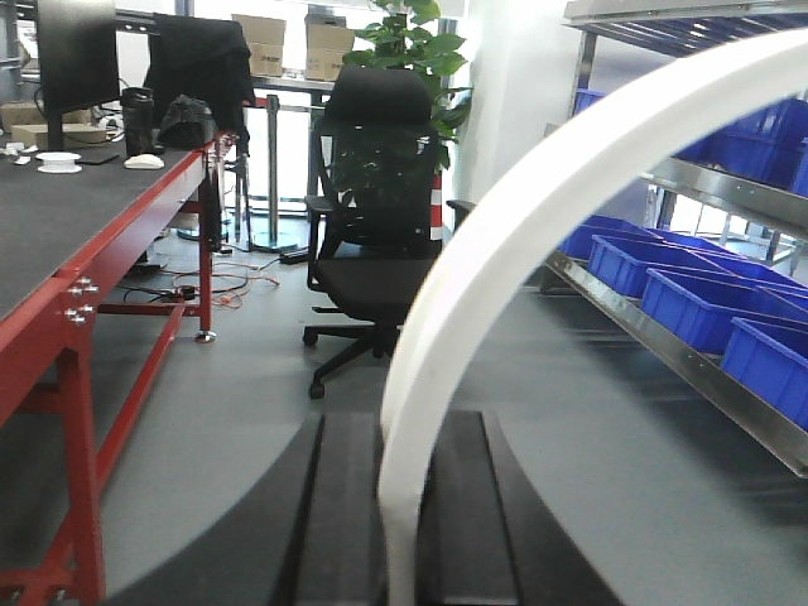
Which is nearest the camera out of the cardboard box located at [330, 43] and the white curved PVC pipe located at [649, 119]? white curved PVC pipe
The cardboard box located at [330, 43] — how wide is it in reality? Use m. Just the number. 0.19
